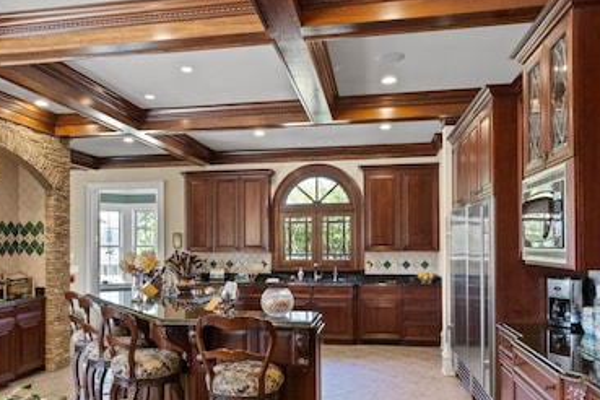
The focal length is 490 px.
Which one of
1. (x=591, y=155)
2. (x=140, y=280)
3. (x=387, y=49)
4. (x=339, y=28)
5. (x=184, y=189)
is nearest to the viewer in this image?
(x=591, y=155)

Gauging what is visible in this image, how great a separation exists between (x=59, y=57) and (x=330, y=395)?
3.77 metres

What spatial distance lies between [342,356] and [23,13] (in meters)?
5.07

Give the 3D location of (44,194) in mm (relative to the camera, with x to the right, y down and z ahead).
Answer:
(-3067, -58, 5821)

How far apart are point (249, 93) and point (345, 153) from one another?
290cm

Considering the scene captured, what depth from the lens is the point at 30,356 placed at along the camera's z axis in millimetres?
5349

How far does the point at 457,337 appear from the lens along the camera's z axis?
515cm

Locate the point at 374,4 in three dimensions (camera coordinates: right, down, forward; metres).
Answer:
(0.42, -1.11, 2.88)

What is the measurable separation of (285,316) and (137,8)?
2.18 meters

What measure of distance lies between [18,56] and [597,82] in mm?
3480

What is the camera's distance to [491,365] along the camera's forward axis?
12.6ft

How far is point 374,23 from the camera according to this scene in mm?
2928

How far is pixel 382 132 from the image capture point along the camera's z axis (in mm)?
6611

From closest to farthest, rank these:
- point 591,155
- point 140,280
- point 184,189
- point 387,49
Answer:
point 591,155, point 387,49, point 140,280, point 184,189

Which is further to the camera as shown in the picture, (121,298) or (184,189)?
(184,189)

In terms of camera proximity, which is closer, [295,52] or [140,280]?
[295,52]

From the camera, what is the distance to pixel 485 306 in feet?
13.2

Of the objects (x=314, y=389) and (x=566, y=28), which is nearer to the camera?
(x=566, y=28)

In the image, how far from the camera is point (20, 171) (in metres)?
6.15

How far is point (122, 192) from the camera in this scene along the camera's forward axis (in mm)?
8432

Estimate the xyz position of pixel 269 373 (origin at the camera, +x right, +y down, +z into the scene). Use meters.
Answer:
(-0.19, 1.05, 2.89)

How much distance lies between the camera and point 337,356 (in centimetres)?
632

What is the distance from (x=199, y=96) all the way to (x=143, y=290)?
2036 mm
